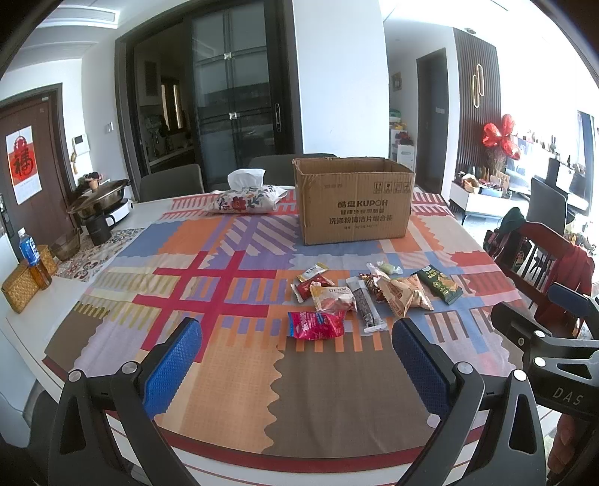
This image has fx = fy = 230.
Which of the pink-red snack packet located at (x=310, y=326) or the cardboard box located at (x=348, y=199) would be the wrong answer to 'which is smaller in real life?'
The cardboard box
Suppose a life-size photo of the pink-red snack packet located at (x=310, y=326) is scaled to the real-world size of the cardboard box located at (x=348, y=199). Does it get enlarged?
Yes
